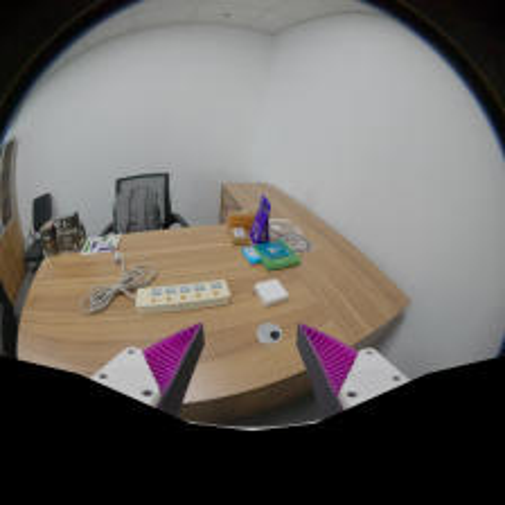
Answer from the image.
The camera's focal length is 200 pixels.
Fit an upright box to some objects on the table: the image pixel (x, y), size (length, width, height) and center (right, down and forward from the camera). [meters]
- white power strip: [197, 294], [0.258, 0.072, 0.035], [-0.192, 0.129, 0.509] m
- white square box: [271, 291], [0.081, 0.074, 0.025], [0.055, 0.125, 0.581] m

